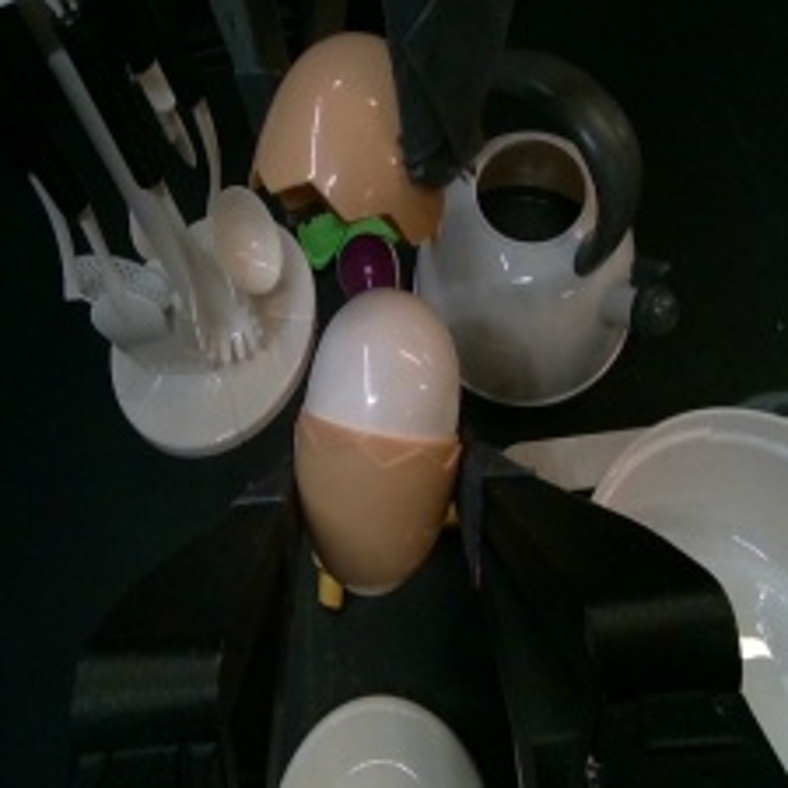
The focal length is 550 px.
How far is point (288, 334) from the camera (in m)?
0.338
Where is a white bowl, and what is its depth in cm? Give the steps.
Location: (386, 761)
Opposite edges: (292, 763), (471, 763)
Size in pixels = 471 - 292 = 179 px
Actual size ≈ 8.0 cm
Distance = focal length · actual size / size in pixels = 550 · 8.0 / 179 = 24.6 cm
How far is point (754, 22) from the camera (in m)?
0.385
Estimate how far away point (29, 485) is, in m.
0.339
